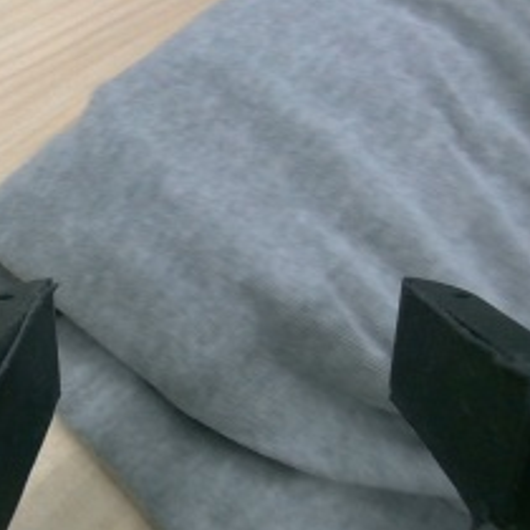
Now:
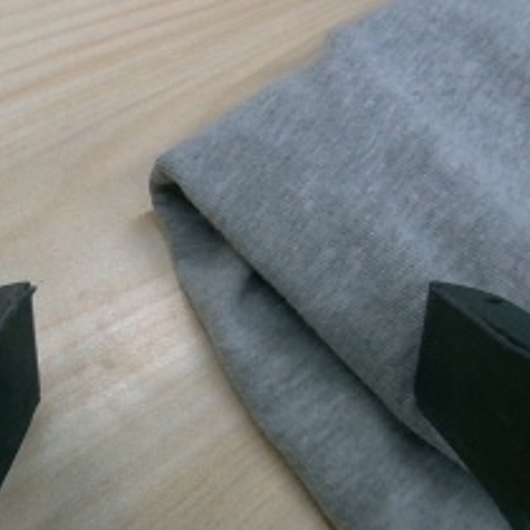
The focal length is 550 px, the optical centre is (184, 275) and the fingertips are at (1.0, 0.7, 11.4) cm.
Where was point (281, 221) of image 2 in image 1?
[51, 258]
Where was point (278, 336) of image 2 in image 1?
[81, 350]
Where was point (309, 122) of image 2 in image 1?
[67, 173]
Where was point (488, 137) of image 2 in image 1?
[222, 160]
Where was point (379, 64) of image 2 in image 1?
[128, 113]
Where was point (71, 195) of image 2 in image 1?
out of view
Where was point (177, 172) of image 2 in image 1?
out of view
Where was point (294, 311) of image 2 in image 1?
[79, 328]
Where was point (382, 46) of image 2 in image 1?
[132, 97]
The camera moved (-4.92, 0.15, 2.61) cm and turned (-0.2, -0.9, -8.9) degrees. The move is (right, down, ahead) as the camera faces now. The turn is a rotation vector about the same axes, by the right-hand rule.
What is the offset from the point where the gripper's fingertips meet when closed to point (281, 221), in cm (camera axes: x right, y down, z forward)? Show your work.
In image 1: (51, 258)
Lens distortion: small
With the camera's turn undone = (51, 258) rotated by (0.2, 0.9, 8.9) degrees = (64, 237)
Shift in x = 64 - 281 = -217 px
Pixels from centre = 64 - 184 = -120 px
Depth = (focal length * move right - pixels from centre * move ahead) / shift = (550 * (-4.92) - (-120) * 2.61) / (-217) = (-2706 - (-313.2)) / (-217) = -2392.8 / (-217) = 11.0 cm
Right of the camera = (x - centre x) * depth / focal length = (281 - 184) * 11.0 / 550 = 1.9 cm
Down from the camera = (y - centre y) * depth / focal length = (221 - 275) * 11.0 / 550 = -1.1 cm
Offset = (right, down, depth) - fingertips = (1.9, -1.1, 11.0) - (1.0, 0.7, 11.4) = (0.9, -1.8, -0.4) cm
Between the fingers? no
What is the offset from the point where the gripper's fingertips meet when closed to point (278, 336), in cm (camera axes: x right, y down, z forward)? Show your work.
In image 1: (81, 350)
Lens distortion: small
With the camera's turn undone = (81, 350) rotated by (0.2, 0.9, 8.9) degrees = (80, 332)
Shift in x = 80 - 278 = -198 px
Pixels from centre = 80 - 184 = -104 px
Depth = (focal length * move right - pixels from centre * move ahead) / shift = (550 * (-4.92) - (-104) * 2.61) / (-198) = (-2706 - (-271.44)) / (-198) = -2434.56 / (-198) = 12.3 cm
Right of the camera = (x - centre x) * depth / focal length = (278 - 184) * 12.3 / 550 = 2.1 cm
Down from the camera = (y - centre y) * depth / focal length = (336 - 275) * 12.3 / 550 = 1.4 cm
Offset = (right, down, depth) - fingertips = (2.1, 1.4, 12.3) - (1.0, 0.7, 11.4) = (1.1, 0.7, 0.9) cm
Between the fingers? maybe
